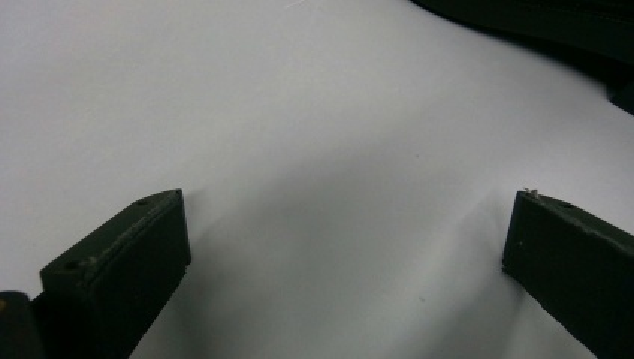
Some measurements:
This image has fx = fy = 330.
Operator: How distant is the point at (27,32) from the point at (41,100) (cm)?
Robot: 4.7
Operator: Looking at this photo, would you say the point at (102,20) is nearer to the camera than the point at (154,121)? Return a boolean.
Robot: false
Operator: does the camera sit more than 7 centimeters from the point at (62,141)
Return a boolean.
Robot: true
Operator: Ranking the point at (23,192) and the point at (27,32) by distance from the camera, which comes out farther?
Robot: point at (27,32)
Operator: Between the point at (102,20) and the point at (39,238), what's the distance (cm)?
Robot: 11.3
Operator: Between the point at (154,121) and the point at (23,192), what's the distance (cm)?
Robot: 5.5
